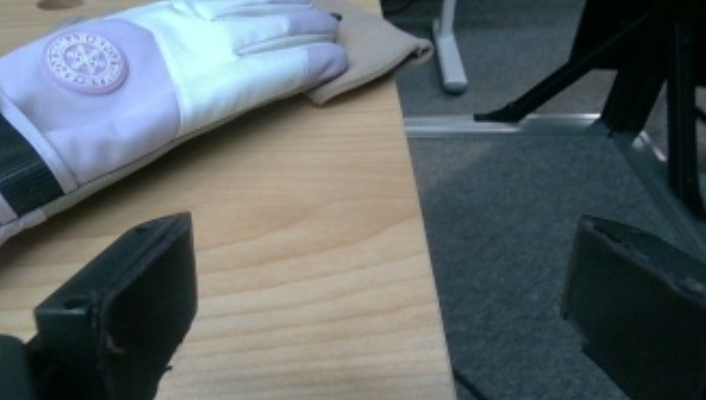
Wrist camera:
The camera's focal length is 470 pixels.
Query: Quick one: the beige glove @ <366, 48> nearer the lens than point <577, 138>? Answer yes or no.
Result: Yes.
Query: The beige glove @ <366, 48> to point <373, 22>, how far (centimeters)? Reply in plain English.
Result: Approximately 3.8 centimetres.
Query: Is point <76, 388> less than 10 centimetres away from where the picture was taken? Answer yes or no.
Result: Yes.
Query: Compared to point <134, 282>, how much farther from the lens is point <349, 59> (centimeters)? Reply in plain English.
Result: I'd say 18.5 centimetres.
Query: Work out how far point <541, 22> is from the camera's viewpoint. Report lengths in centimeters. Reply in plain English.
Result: I'd estimate 197.7 centimetres.
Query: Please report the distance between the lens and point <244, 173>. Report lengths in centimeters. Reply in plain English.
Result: The depth is 20.0 centimetres.
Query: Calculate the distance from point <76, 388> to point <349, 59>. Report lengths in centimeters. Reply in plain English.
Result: Straight line: 22.1 centimetres.
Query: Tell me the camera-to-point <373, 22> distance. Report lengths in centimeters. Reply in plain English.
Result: Estimated at 29.1 centimetres.
